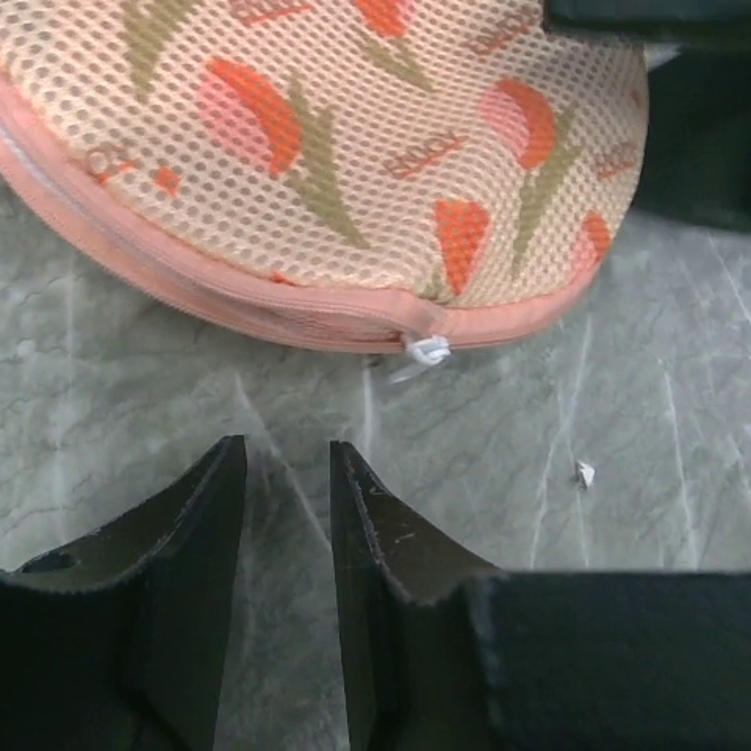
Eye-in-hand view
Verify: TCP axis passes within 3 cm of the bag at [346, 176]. no
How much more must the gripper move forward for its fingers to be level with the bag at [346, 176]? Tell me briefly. The approach depth from the fingertips to the bag at [346, 176] is about 0.039 m.
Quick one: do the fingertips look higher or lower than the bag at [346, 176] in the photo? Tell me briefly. In the photo, the fingertips appear lower than the bag at [346, 176].
